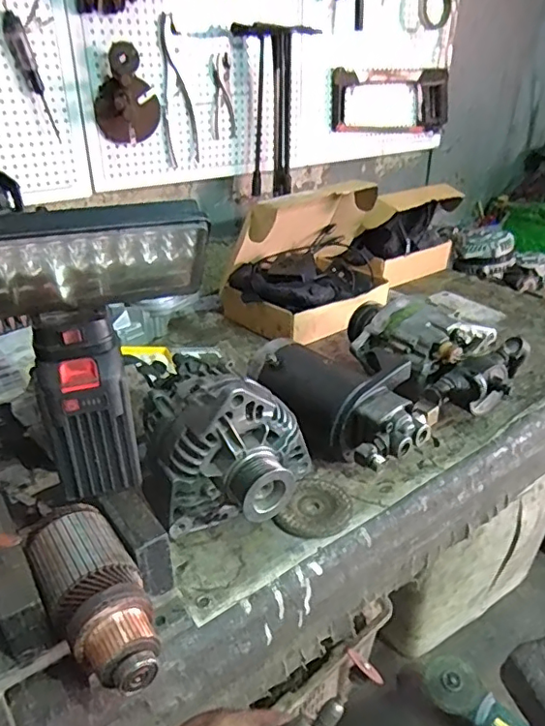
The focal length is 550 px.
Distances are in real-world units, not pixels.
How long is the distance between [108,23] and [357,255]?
667 mm

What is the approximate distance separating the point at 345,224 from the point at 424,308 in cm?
45.8

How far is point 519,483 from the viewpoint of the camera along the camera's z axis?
837mm

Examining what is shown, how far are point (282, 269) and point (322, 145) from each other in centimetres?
40.1

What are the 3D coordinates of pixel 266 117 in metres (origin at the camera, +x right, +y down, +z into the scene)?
(-0.012, -0.511, 1.152)

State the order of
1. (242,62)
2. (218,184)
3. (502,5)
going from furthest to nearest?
(502,5) > (218,184) > (242,62)

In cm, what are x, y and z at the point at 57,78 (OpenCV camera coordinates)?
(-34.9, -46.1, 89.7)

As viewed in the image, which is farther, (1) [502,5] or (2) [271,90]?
(1) [502,5]

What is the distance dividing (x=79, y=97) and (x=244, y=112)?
335mm

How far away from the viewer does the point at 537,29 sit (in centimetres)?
166.3

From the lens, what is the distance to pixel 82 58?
0.91 metres

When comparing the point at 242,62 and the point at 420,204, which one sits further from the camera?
the point at 420,204

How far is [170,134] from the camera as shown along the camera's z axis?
3.423 ft

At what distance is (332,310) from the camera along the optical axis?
41.18 inches

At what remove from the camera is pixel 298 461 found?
648mm

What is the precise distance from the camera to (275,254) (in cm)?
114.6

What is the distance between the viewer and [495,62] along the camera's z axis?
159.6 cm

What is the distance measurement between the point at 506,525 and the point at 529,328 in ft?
1.28

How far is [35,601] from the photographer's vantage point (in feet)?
1.39

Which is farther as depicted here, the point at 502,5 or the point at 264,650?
the point at 502,5

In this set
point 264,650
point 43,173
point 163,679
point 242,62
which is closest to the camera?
point 163,679

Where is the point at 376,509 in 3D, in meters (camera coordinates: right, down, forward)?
(0.123, 0.173, 0.652)

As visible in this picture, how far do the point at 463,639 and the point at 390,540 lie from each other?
652mm
